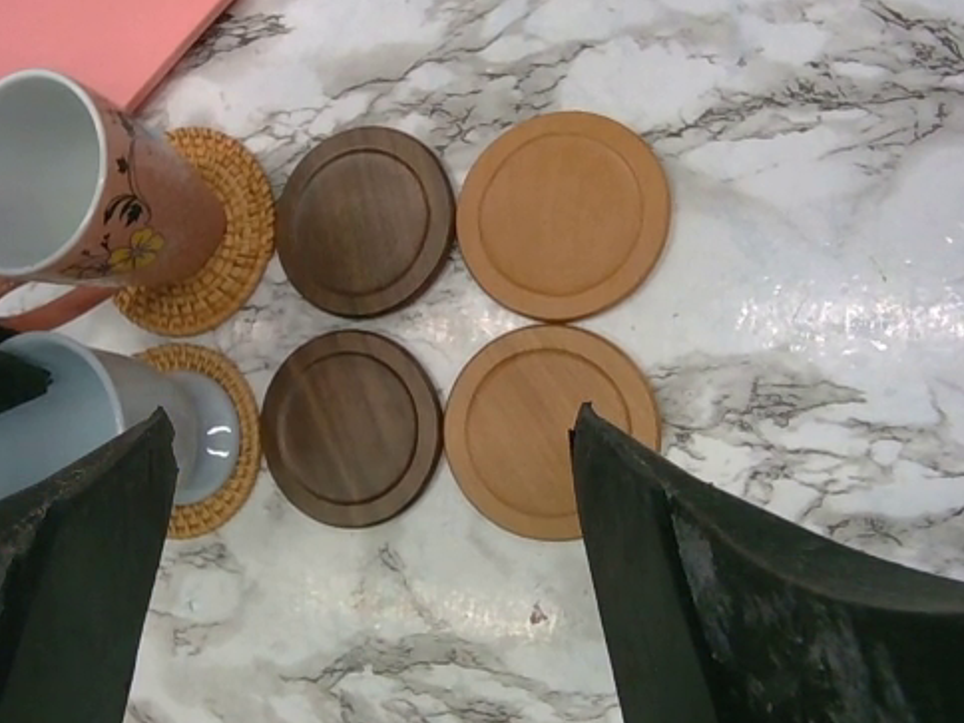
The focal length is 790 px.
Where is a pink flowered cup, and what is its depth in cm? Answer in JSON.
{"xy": [64, 192], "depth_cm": 35.4}
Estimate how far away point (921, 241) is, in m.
0.291
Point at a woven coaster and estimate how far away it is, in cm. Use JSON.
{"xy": [184, 309], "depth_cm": 39.4}
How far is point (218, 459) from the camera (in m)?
0.371
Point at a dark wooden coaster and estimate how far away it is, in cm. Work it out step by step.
Location: (351, 415)
Endpoints: (351, 331), (351, 526)
Size in pixels = 526 - 331 = 195 px
True size: about 8.8 cm
Distance = focal length * true size / size in pixels = 790 * 8.8 / 195 = 35.7 cm
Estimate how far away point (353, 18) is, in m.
0.381
